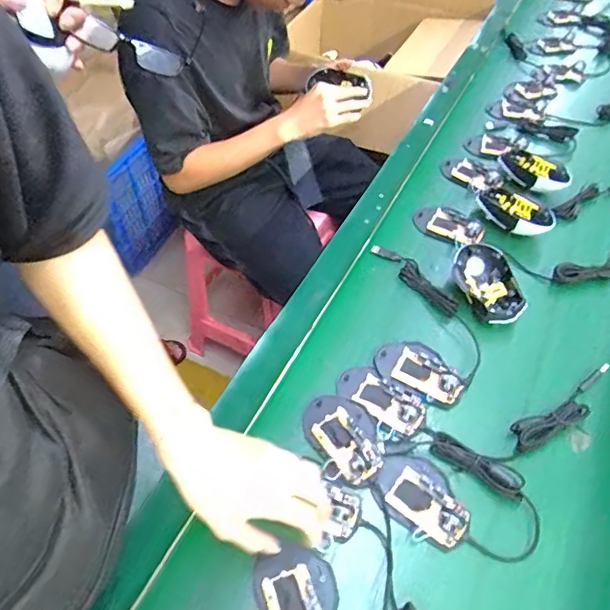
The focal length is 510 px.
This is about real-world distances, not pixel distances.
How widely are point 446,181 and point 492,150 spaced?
0.111 meters

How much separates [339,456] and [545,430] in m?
0.232

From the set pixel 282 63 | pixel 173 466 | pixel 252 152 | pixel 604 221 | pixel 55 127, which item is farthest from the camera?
pixel 282 63

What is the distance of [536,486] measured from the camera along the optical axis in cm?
59.4

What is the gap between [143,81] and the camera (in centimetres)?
80.1

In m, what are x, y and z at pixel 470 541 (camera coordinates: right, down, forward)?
(0.166, 0.237, 0.507)

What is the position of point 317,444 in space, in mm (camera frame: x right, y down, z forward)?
(14, 156, 563)

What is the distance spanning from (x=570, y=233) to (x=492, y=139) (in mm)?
245

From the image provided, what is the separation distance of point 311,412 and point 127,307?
26.2cm

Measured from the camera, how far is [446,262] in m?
0.722

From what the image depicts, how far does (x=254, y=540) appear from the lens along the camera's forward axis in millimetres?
438

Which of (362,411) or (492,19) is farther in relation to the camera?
(492,19)

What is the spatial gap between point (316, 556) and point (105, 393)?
25.7cm

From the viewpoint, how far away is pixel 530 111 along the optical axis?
0.957 meters

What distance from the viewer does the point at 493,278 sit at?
2.298ft

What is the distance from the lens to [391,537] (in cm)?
50.9

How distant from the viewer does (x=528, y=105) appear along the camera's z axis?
0.969 m

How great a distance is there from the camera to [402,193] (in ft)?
2.760

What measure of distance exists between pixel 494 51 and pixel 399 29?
1.436 ft

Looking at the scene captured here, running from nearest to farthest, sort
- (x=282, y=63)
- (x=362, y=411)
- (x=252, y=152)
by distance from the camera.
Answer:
(x=362, y=411)
(x=252, y=152)
(x=282, y=63)

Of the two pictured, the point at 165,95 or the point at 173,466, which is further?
the point at 165,95

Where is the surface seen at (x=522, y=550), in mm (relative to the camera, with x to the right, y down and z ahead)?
(215, 242, 499)

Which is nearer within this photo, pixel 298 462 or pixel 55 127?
pixel 55 127
